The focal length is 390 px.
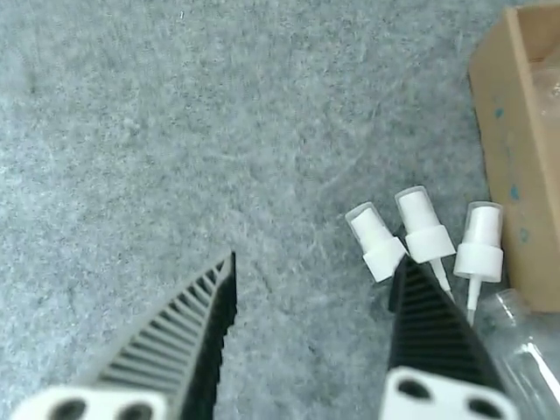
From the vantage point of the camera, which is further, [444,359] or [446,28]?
[446,28]

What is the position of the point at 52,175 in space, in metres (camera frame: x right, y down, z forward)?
(-0.143, -0.024, 0.250)

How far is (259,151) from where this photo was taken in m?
0.243

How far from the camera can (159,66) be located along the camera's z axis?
0.260 meters

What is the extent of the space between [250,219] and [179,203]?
0.045 meters

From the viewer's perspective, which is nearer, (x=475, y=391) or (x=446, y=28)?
(x=475, y=391)

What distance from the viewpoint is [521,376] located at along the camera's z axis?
0.206m

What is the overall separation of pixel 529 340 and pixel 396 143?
12.8cm

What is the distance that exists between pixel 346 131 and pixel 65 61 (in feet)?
0.638

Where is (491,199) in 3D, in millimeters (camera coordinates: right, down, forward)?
(123, -8, 231)

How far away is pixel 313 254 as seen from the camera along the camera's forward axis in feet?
0.749

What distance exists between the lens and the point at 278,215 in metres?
0.234

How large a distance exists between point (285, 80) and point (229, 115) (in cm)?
4.2

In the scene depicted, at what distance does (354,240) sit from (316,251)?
23mm

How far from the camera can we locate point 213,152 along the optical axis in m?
0.246

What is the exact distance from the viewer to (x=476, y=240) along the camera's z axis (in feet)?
0.690

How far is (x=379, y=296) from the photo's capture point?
0.730 feet

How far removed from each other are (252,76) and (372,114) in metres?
0.079

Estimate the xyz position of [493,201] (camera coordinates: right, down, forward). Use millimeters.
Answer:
(122, -7, 227)

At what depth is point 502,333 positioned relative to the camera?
211 millimetres

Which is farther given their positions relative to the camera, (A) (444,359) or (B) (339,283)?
(B) (339,283)
